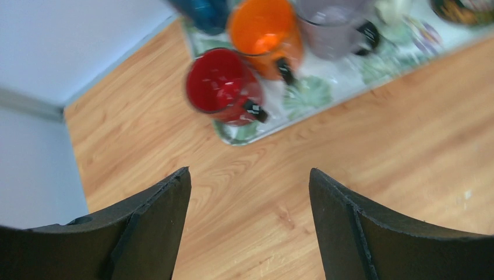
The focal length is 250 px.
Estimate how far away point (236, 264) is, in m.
0.35
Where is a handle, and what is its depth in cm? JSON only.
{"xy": [367, 28], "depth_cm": 27.0}
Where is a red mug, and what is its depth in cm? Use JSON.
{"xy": [223, 90], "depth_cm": 39.9}
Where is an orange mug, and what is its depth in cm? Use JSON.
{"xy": [263, 28], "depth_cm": 35.1}
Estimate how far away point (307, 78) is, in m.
0.36
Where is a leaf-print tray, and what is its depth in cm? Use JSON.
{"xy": [426, 37], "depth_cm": 32.0}
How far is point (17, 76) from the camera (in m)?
0.47
